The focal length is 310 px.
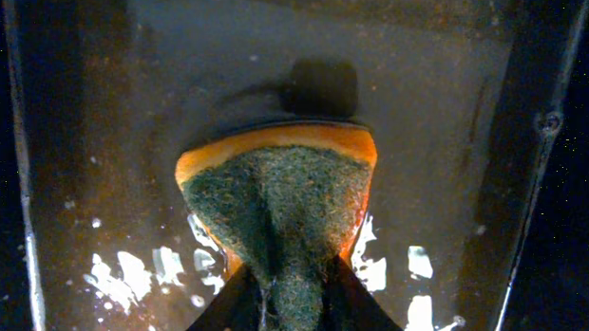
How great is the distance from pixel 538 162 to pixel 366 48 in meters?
0.070

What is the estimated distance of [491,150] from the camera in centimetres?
10.1

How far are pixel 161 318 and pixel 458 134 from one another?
0.127 m

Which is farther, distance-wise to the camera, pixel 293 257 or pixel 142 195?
pixel 142 195

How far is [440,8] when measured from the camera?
0.092m

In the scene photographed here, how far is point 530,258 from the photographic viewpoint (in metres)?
0.108

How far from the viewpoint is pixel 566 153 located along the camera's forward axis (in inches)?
3.80

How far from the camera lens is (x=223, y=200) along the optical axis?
0.081m

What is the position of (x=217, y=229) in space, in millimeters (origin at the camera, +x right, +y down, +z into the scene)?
(-21, 17, 82)

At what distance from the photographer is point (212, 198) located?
0.268 ft

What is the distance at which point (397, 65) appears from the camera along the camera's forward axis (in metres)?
0.096

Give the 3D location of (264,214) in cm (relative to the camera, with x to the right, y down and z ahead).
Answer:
(-0.8, 1.3, 8.2)

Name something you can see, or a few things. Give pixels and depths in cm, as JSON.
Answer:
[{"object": "wet black tray", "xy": [87, 136], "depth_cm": 10.2}, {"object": "sponge", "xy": [277, 202], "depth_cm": 8.1}]

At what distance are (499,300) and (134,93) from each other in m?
0.149

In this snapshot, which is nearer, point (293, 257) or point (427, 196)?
point (293, 257)

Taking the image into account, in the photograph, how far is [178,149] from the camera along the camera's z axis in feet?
0.325
